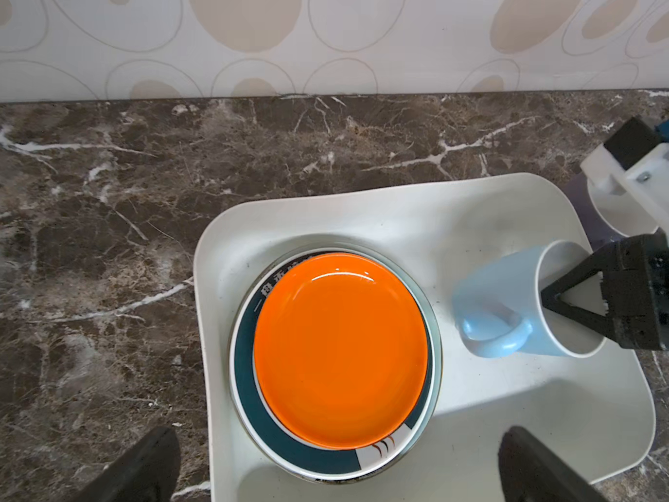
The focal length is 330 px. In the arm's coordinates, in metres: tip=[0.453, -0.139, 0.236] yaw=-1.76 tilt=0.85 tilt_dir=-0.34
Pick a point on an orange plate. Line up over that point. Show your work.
Orange plate: at (341, 333)
Where the gripper would land: (297, 415)
Gap right in the image ~ 0.037 m
Gap up in the image ~ 0.062 m
Image right, in the arm's axes = (cos(yaw), sin(yaw)) = (cos(-1.76), sin(-1.76)) = (-0.188, -0.982)
Image up, in the arm's axes = (-sin(yaw), cos(yaw)) = (0.982, -0.188)
Move = gap right * image right + gap up * image up = 0.037 * (-0.188, -0.982) + 0.062 * (0.982, -0.188) = (0.054, -0.048) m
New position = tip + move = (0.453, -0.139) + (0.054, -0.048) = (0.507, -0.187) m
Distance to move = sqrt(0.054**2 + (-0.048)**2) = 0.072 m
Lined up before the move (within 0.02 m)? 0.072 >= 0.02, so no
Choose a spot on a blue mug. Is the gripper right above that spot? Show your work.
Blue mug: at (506, 323)
Where the gripper would land: (297, 415)
Gap right in the image ~ 0.167 m
Gap up in the image ~ 0.065 m
Image right, in the arm's axes = (cos(yaw), sin(yaw)) = (cos(-1.76), sin(-1.76)) = (-0.188, -0.982)
Image up, in the arm's axes = (-sin(yaw), cos(yaw)) = (0.982, -0.188)
Move = gap right * image right + gap up * image up = 0.167 * (-0.188, -0.982) + 0.065 * (0.982, -0.188) = (0.032, -0.176) m
New position = tip + move = (0.453, -0.139) + (0.032, -0.176) = (0.485, -0.315) m
Distance to move = sqrt(0.032**2 + (-0.176)**2) = 0.179 m
Lined up (within 0.02 m)? 0.179 >= 0.02, so no
